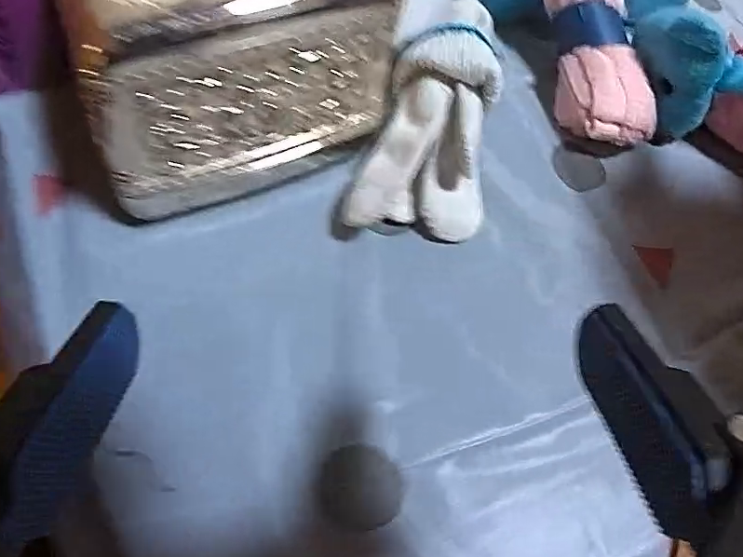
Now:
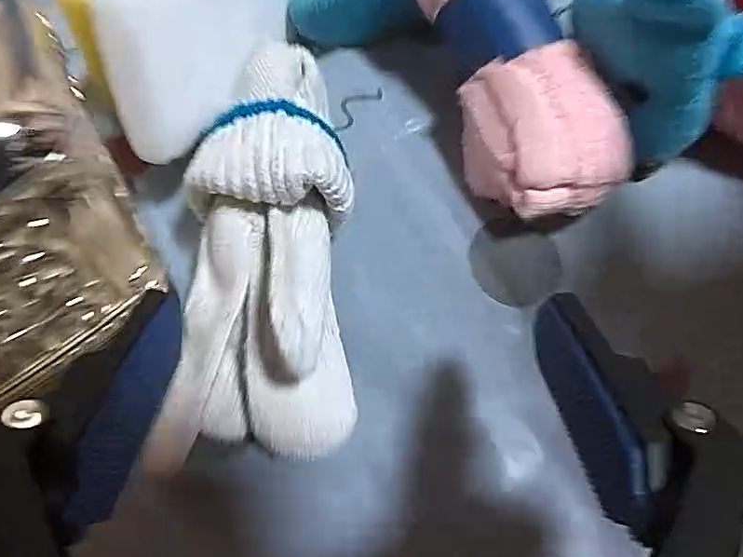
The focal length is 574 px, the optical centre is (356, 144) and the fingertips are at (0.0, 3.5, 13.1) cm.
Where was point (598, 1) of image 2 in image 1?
[652, 26]
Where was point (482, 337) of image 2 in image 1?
[558, 202]
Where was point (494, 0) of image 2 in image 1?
[592, 13]
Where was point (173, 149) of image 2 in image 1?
[400, 38]
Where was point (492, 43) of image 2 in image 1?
[585, 37]
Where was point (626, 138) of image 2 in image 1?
[655, 111]
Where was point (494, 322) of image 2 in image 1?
[565, 196]
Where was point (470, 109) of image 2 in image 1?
[566, 70]
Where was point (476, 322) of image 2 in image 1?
[554, 193]
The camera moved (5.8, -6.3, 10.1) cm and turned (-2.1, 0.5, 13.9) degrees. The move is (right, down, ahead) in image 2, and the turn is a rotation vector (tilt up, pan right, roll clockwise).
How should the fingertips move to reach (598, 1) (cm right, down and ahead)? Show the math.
Match in image 1: (652, 26)
Lens distortion: too large to triangulate
Depth by eye ≈ 16.6 cm
Right of the camera ≈ 7.6 cm
Down from the camera ≈ -4.5 cm
Offset = (right, down, depth) - fingertips = (7.6, -4.5, 16.6) - (0.0, 3.5, 13.1) = (7.6, -8.0, 3.5) cm
Between the fingers? no
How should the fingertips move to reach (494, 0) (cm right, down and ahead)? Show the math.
Match in image 1: (592, 13)
Lens distortion: too large to triangulate
Depth by eye ≈ 18.5 cm
Right of the camera ≈ 4.7 cm
Down from the camera ≈ -4.9 cm
Offset = (right, down, depth) - fingertips = (4.7, -4.9, 18.5) - (0.0, 3.5, 13.1) = (4.7, -8.4, 5.4) cm
Between the fingers? no
